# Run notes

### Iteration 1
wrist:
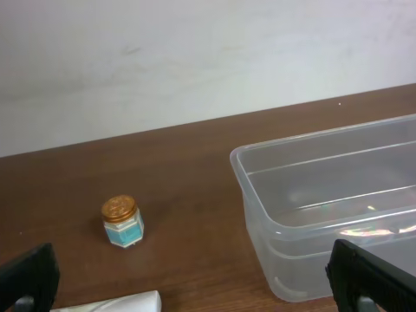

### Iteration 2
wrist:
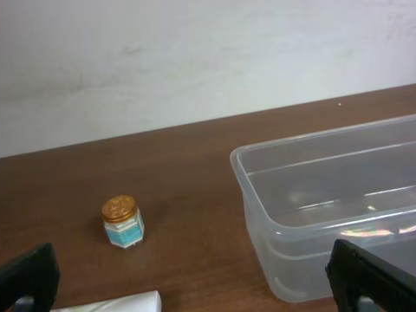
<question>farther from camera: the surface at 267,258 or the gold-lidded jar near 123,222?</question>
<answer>The gold-lidded jar near 123,222</answer>
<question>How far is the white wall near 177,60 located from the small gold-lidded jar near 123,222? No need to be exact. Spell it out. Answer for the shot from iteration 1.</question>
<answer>Three hundred sixty-four millimetres</answer>
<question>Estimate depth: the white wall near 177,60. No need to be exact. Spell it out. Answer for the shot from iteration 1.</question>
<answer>Five hundred fifty-eight millimetres</answer>
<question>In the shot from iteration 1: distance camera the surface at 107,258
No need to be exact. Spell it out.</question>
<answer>Three hundred eighteen millimetres</answer>
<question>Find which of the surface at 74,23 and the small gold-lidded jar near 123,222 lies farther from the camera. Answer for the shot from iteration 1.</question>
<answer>The surface at 74,23</answer>
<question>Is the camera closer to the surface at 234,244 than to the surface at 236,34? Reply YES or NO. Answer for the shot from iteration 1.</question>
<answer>YES</answer>
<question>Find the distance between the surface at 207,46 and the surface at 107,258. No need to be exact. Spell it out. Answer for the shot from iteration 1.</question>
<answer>Four hundred twenty-six millimetres</answer>
